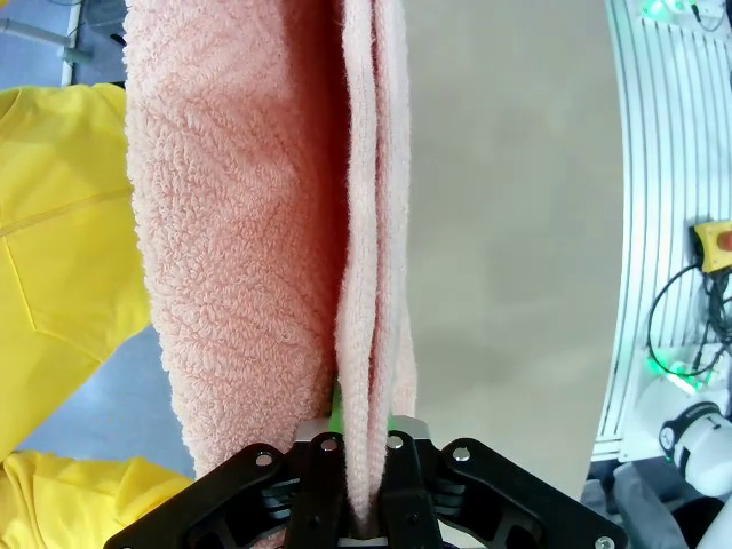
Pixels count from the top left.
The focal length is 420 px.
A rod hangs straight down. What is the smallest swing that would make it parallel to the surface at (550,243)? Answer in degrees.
90
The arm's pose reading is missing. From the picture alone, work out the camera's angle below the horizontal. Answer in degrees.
77
